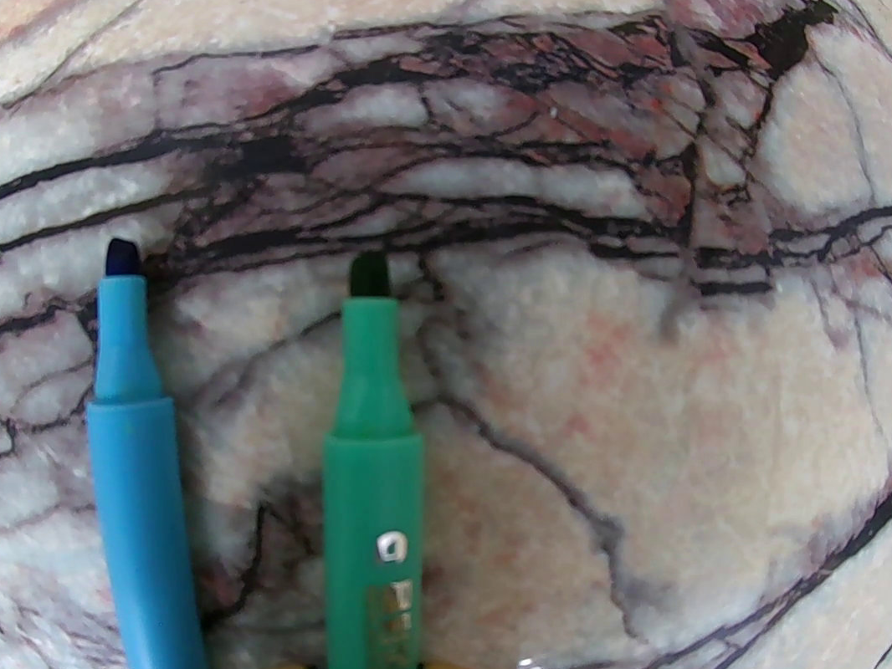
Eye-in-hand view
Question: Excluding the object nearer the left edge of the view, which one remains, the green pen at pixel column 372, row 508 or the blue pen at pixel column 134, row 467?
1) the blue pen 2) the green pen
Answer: 2

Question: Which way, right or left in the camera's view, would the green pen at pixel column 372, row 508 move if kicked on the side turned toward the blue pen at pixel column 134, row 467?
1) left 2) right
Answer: 2

